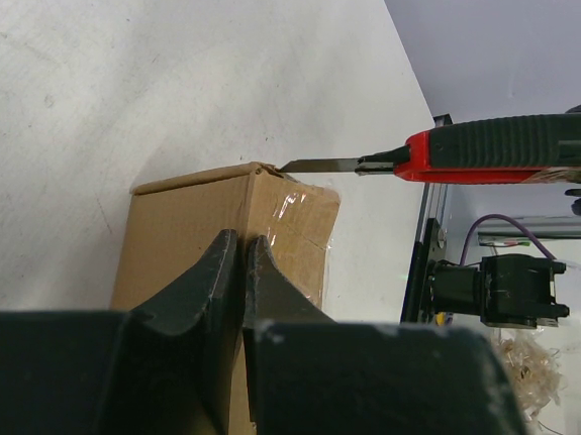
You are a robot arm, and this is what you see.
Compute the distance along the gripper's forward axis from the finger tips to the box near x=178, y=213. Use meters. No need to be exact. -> 0.02m.
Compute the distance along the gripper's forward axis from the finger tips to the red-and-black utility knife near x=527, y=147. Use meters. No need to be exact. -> 0.01m.
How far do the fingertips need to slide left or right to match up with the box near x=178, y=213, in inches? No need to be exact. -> 1in left.
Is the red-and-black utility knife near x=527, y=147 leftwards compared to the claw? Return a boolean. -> False
